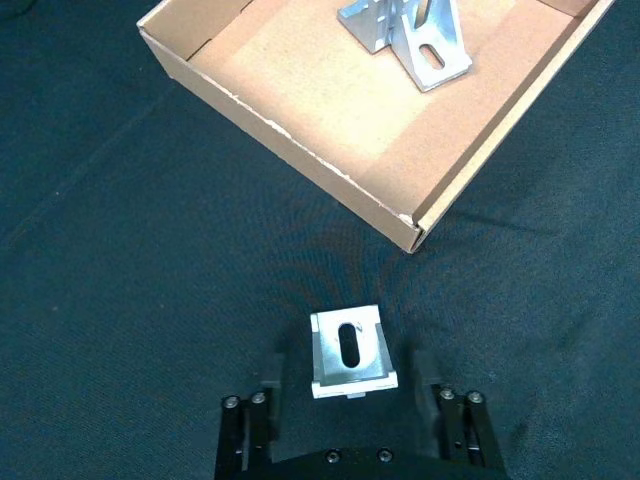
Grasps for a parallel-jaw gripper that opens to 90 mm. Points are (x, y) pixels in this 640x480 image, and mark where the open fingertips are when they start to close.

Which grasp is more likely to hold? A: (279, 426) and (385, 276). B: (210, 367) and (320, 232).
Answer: A

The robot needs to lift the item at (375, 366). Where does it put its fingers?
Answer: [[290, 354], [407, 339]]

